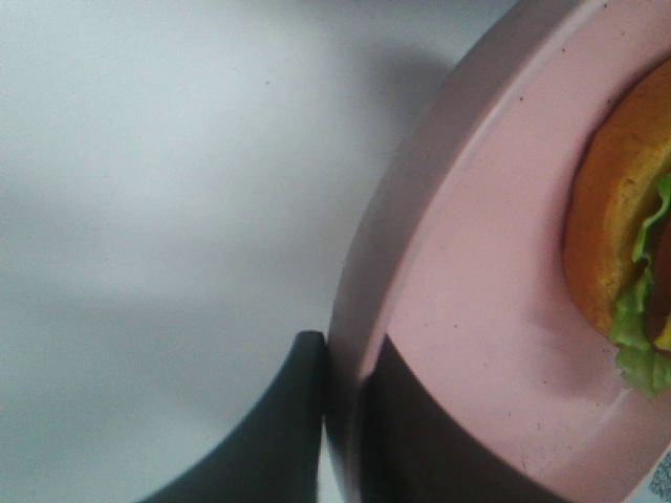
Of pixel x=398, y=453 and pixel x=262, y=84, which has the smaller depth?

pixel x=398, y=453

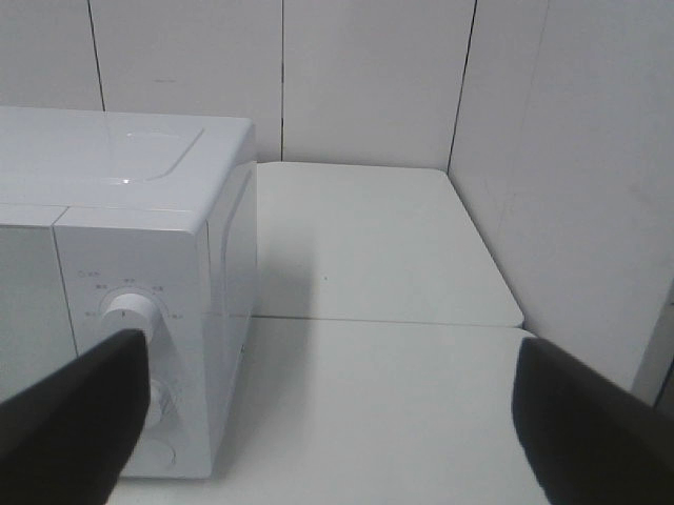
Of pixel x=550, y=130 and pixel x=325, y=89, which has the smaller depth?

pixel x=550, y=130

